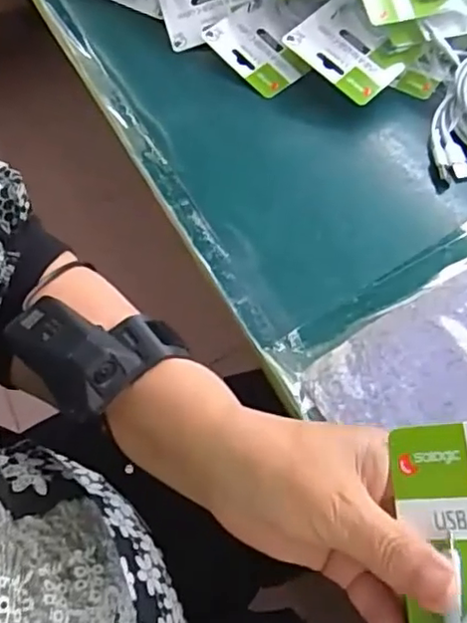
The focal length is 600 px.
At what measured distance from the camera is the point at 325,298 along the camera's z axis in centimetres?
44.3

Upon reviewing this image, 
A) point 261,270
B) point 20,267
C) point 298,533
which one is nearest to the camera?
point 298,533

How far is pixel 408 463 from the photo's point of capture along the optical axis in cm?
26.8

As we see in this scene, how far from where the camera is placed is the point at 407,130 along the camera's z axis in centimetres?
52.0

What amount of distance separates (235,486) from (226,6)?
0.493 metres

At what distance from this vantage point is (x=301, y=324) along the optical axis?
0.433 m

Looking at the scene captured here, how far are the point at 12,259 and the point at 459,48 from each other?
1.457 feet

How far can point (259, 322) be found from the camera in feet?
1.434

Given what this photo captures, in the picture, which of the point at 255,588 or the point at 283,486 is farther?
the point at 255,588

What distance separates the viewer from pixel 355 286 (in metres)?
0.442

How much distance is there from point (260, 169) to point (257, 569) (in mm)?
368

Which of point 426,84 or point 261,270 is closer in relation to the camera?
point 261,270

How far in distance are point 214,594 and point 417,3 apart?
55.7 cm

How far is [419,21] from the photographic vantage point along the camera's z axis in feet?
1.625

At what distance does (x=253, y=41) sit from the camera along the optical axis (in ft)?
1.858

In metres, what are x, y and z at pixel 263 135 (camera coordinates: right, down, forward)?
(0.027, -0.160, 0.529)

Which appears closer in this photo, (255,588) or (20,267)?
(20,267)

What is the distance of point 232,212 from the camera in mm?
482

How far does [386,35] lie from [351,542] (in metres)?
0.435

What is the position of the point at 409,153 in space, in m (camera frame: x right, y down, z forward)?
(0.152, -0.137, 0.501)

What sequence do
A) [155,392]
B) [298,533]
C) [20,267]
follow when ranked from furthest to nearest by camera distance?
[20,267] → [155,392] → [298,533]

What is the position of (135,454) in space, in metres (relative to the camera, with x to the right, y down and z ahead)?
(-0.049, 0.070, 0.320)

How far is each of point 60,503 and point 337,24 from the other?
1.472 feet
